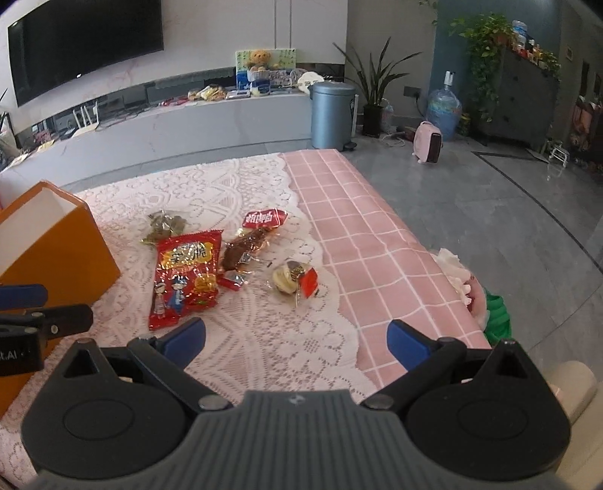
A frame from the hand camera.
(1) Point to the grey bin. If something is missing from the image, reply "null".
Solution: column 332, row 113
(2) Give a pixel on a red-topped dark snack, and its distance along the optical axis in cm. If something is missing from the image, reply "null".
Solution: column 253, row 241, 33.9 cm
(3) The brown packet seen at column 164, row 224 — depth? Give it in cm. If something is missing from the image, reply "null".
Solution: around 32.9 cm
